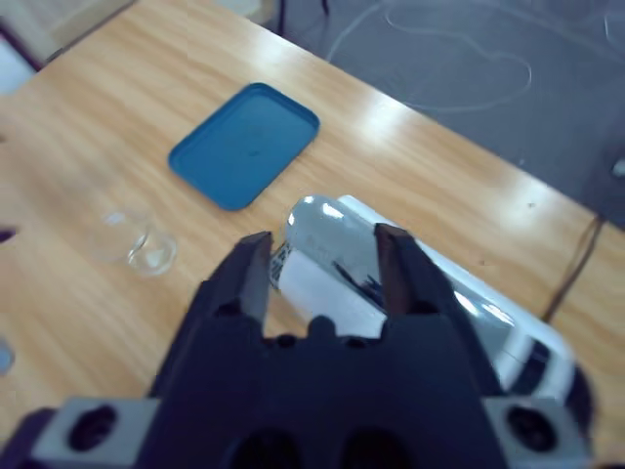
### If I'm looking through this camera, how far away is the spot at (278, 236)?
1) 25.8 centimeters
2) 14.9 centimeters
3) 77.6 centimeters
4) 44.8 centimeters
4)

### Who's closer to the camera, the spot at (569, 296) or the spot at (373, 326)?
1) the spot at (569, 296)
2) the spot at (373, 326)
2)

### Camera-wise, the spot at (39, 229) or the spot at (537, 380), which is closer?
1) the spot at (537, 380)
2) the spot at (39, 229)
1)

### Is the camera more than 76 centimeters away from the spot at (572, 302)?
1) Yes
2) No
2)

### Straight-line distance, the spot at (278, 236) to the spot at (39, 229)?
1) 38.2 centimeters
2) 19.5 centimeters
1)

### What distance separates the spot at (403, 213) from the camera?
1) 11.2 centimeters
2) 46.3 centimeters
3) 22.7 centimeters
2)

